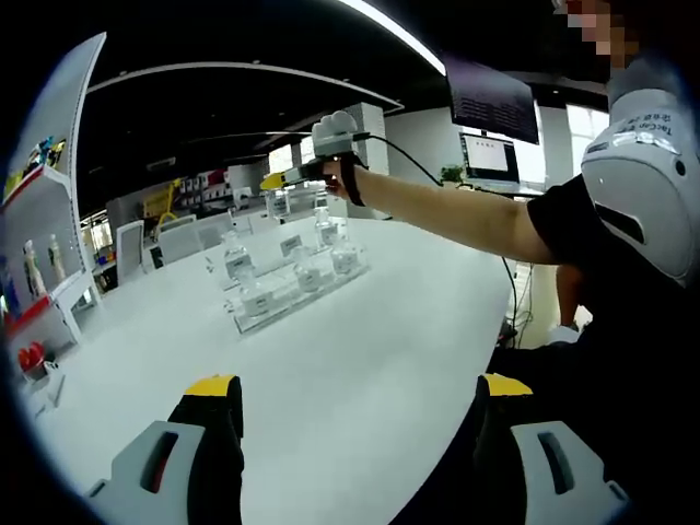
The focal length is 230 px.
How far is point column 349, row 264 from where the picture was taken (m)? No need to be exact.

Point column 349, row 264 has a depth from the camera of 0.53 m.

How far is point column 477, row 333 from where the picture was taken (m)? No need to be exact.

Point column 477, row 333 has a depth from the camera of 0.30 m.

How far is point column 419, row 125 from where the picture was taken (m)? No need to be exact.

Point column 419, row 125 has a depth from the camera of 4.51 m.

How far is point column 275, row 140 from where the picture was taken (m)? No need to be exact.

Point column 275, row 140 has a depth from the camera of 5.45 m.

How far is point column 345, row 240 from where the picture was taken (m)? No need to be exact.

Point column 345, row 240 has a depth from the camera of 0.54 m.

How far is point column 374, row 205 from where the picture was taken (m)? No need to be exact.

Point column 374, row 205 has a depth from the camera of 0.38 m.

